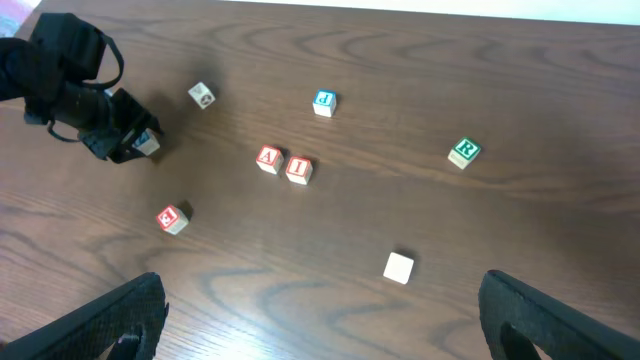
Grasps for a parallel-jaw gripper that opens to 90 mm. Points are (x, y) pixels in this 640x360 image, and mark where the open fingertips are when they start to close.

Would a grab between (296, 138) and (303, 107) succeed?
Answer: No

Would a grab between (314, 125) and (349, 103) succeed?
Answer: No

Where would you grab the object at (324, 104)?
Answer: [[312, 103], [340, 110]]

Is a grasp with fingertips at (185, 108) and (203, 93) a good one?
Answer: No

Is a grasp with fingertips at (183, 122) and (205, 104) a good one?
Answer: No

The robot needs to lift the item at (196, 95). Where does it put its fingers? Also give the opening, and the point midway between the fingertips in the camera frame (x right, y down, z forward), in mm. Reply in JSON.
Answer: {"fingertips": [[193, 107], [214, 90]], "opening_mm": 51, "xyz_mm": [-210, -148, 604]}

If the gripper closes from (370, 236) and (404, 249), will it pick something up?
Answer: No

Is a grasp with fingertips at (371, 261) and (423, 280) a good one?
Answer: Yes

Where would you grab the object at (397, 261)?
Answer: [[379, 263], [415, 277]]

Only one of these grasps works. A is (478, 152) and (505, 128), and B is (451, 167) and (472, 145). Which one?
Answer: B

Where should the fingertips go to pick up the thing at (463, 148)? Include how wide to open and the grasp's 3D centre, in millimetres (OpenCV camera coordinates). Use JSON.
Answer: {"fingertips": [[456, 139], [469, 174]], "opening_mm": 60, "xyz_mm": [221, -33, 488]}

